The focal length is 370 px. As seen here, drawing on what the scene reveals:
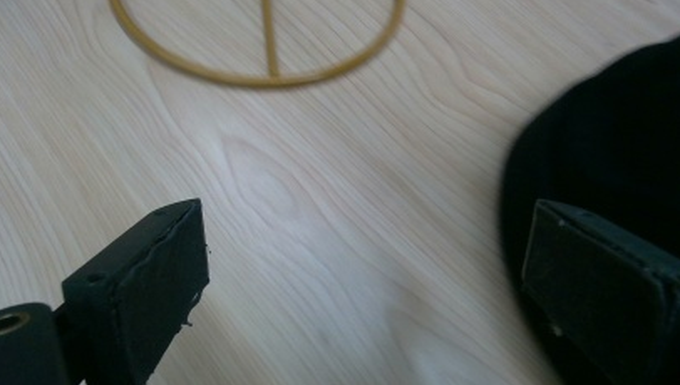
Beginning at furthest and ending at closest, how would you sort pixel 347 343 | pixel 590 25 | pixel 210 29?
pixel 590 25
pixel 210 29
pixel 347 343

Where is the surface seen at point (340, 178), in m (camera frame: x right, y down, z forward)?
(0.000, -0.006, 0.159)

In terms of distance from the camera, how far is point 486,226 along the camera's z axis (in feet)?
0.527

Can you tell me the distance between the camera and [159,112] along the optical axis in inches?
6.30

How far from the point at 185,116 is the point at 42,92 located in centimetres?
6.2

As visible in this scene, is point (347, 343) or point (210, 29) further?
point (210, 29)

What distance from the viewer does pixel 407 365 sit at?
5.26 inches

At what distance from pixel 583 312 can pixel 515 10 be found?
21.0cm

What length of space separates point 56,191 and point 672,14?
369 mm

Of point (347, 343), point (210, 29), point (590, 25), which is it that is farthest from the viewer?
point (590, 25)

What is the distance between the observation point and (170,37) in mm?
176

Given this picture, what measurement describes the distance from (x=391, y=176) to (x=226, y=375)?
10.1cm

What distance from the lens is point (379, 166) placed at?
0.539 ft

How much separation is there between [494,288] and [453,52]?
0.414 feet

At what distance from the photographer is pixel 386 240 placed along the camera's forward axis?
0.496ft

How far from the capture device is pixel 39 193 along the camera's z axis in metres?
0.139

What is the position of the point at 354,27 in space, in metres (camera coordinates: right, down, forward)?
(0.008, -0.089, 0.196)

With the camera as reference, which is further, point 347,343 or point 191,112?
point 191,112

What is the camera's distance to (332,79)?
0.591ft

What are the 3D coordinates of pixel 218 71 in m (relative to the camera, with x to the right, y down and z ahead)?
(-0.058, -0.058, 0.172)

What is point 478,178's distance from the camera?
0.169 metres

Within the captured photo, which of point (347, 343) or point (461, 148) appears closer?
point (347, 343)
